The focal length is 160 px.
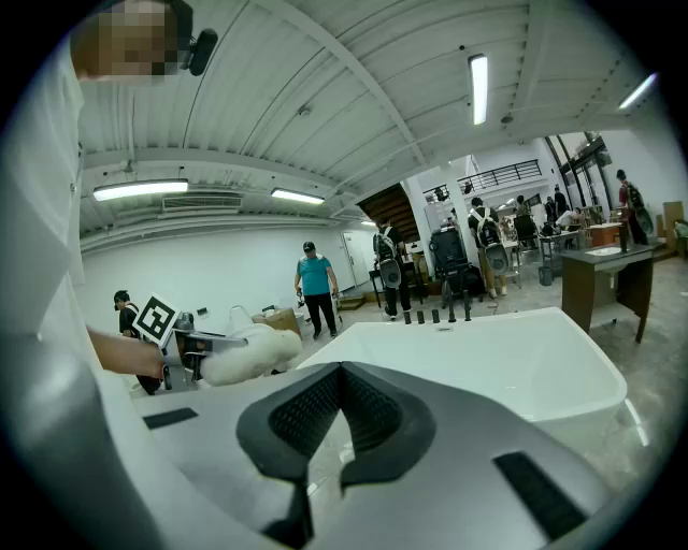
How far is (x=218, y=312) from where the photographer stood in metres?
2.32

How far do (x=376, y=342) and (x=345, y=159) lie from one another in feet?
8.76

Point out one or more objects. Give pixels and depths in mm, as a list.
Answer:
- bathtub (485,361): 715 mm
- fluffy cloth (253,351): 235 mm

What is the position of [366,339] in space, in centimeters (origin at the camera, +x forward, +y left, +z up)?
(123.9, -17.1, -46.2)

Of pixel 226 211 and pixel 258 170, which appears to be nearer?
pixel 258 170

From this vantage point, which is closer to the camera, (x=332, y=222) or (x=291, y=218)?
(x=291, y=218)

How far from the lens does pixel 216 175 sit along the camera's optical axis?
1616 millimetres

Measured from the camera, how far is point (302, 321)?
3193 millimetres

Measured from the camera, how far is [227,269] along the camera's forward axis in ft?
8.36

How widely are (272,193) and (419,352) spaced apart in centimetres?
260.7

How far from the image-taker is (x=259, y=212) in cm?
306.2

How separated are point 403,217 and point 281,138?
360.9 cm

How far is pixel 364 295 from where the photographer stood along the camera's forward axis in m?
4.05

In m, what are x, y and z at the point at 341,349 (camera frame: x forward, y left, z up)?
(1.127, 0.022, -0.493)

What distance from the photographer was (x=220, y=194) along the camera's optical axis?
1897 mm

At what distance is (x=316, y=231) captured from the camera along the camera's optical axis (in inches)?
173.02

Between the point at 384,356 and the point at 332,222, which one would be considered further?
the point at 332,222

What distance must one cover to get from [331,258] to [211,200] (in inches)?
130.38
